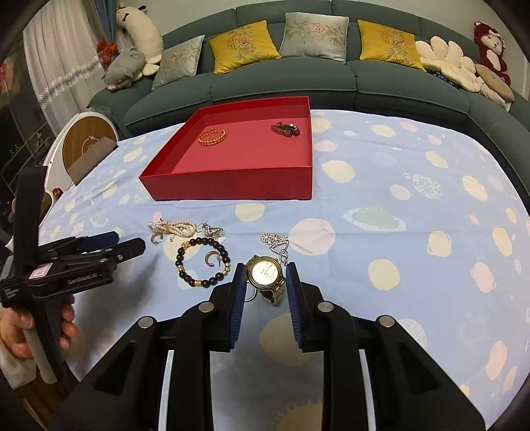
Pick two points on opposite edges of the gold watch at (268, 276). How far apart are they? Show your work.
Real size: about 2.0 cm
Endpoints: (256, 288), (280, 265)
Apparent size = sqrt((280 - 256)^2 + (288 - 265)^2) = 33 px
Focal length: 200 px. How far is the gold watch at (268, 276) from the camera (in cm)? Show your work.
Distance from the camera = focal length * real size / apparent size = 200 * 2.0 / 33 = 12.1 cm
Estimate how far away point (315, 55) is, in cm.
90.9
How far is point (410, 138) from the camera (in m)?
0.29
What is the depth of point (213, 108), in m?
0.39
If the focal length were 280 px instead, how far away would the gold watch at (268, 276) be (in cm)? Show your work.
Distance from the camera = focal length * real size / apparent size = 280 * 2.0 / 33 = 17.0 cm
